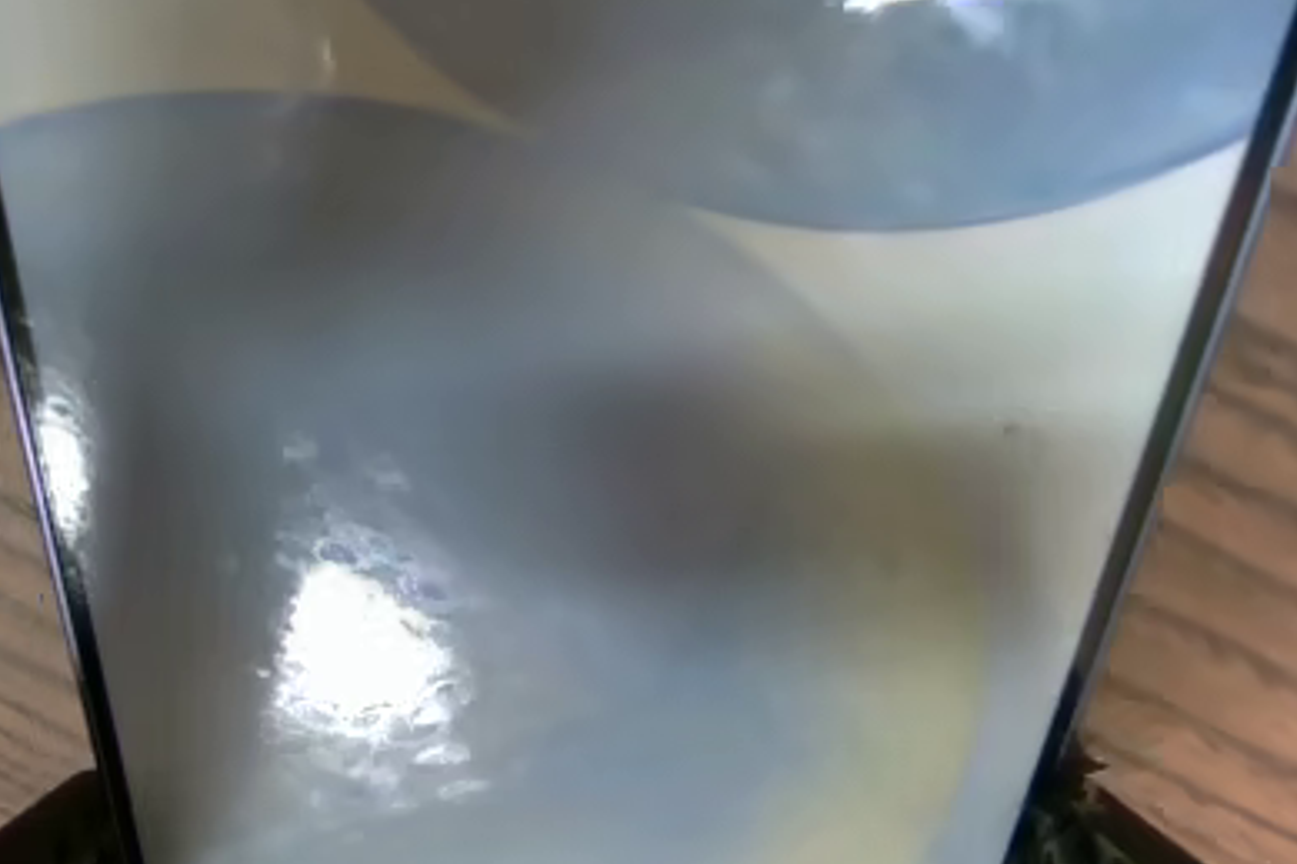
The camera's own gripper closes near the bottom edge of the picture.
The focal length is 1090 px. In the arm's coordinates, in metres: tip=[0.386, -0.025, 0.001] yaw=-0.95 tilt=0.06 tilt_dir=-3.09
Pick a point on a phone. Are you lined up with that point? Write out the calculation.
Phone: pixel (625, 415)
Where the gripper would land: (515, 832)
Gap right in the picture ≈ 0.007 m
Gap up in the picture ≈ 0.044 m
Picture right, in the arm's axes = (cos(yaw), sin(yaw)) = (cos(-0.95), sin(-0.95)) = (0.582, -0.813)
Picture up, in the arm's axes = (-sin(yaw), cos(yaw)) = (0.813, 0.582)
Move = gap right × picture right + gap up × picture up = 0.007 × (0.582, -0.813) + 0.044 × (0.813, 0.582) = (0.040, 0.020) m
New position = tip + move = (0.386, -0.025) + (0.040, 0.020) = (0.426, -0.005) m
Distance to move = √(0.040² + 0.020²) = 0.045 m
Lined up (within 0.02 m)? 0.045 ≥ 0.02, so no
